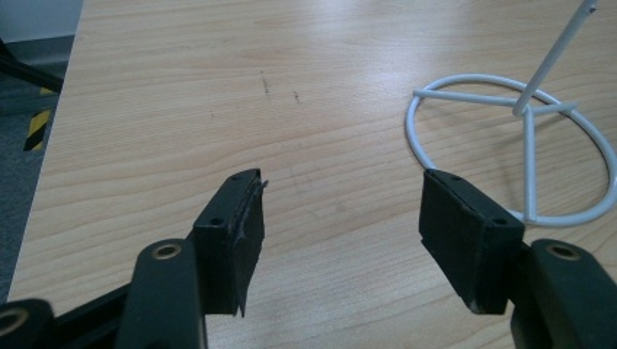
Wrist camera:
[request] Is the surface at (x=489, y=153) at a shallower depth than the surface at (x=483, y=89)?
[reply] Yes
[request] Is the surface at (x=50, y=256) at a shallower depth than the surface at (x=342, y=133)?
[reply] Yes
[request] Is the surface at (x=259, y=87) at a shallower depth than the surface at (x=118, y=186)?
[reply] No
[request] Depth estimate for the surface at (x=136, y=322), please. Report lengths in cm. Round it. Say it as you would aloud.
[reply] Five centimetres
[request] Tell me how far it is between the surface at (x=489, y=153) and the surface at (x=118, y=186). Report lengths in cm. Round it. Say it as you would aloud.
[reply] Twenty-four centimetres
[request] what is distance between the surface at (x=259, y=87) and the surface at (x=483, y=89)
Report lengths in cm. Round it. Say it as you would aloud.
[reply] Eighteen centimetres
